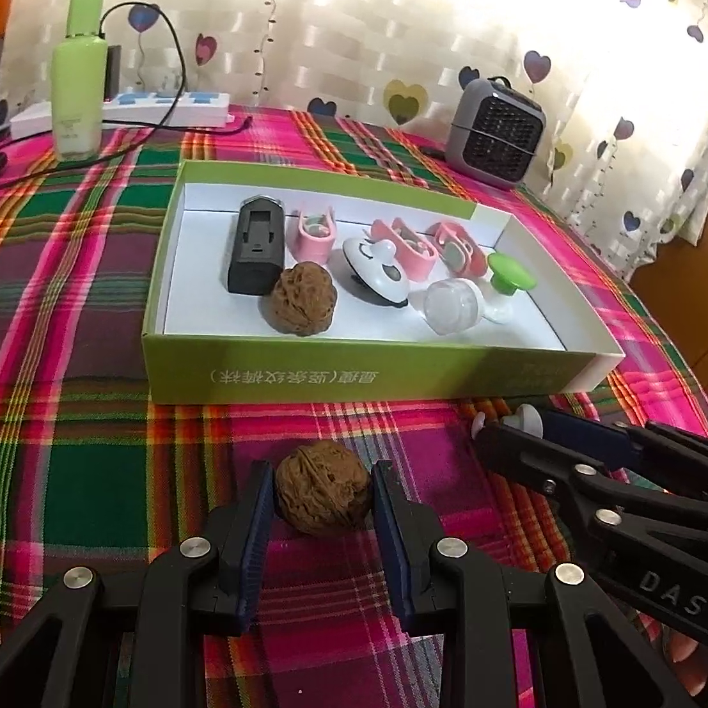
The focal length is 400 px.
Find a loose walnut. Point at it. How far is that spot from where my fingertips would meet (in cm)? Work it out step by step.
Where the fingertips would meet: at (320, 475), depth ≈ 13.1 cm
Loose walnut: at (323, 486), depth ≈ 10.7 cm
Ahead = object depth - fingertip depth = 10.7 - 13.1 = -2.4 cm
Right of the fingertips ≈ 0.1 cm
Down from the fingertips ≈ -0.3 cm
Total distance = √(ahead² + right² + down²) = √((-2.4)² + 0.1² + (-0.3)²) = 2.4 cm
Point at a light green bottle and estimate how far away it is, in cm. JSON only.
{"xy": [79, 91], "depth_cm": 20.7}
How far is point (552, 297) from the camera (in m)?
0.232
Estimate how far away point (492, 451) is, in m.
0.138
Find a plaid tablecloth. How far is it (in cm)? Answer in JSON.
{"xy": [2, 449], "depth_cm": 10.6}
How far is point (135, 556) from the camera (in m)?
0.101
